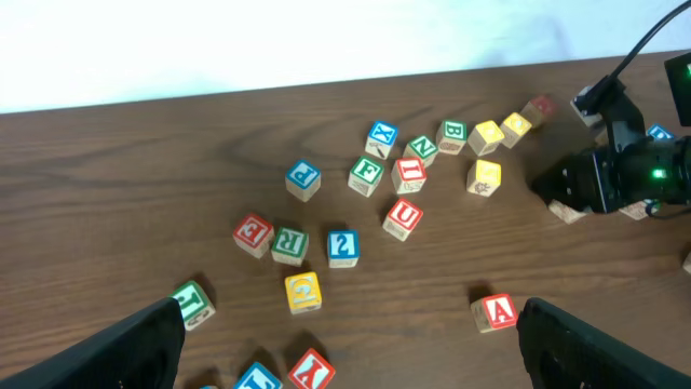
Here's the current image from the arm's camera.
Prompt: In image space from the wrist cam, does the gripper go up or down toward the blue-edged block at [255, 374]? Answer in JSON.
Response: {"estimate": "down"}

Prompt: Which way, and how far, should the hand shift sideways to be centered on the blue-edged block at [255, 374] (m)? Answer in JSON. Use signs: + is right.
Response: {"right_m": -0.077}

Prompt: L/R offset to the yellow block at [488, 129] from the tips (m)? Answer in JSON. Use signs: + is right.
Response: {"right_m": 0.179}

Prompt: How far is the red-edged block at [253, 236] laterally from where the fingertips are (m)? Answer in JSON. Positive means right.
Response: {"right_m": -0.094}

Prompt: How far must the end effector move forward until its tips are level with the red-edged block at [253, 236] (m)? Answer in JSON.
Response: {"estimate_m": 0.225}

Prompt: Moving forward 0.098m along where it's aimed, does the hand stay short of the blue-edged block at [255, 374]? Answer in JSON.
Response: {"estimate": true}

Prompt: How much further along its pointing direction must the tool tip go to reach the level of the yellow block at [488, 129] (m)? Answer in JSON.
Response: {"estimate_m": 0.369}

